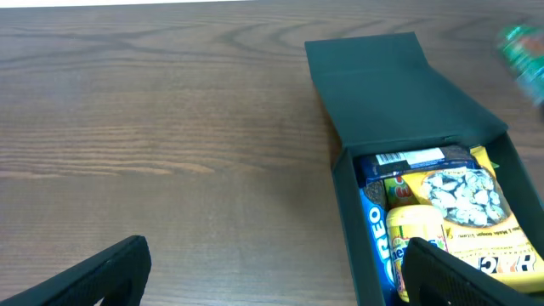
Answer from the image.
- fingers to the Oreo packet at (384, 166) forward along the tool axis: 21 centimetres
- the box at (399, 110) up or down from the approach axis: Down
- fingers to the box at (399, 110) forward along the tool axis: 29 centimetres
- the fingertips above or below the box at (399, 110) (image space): Below
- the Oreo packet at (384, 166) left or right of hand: Right
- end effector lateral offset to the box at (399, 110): Right 17 centimetres
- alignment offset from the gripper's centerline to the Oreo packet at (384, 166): Right 13 centimetres / down 8 centimetres
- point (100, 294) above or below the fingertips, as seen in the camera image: Below
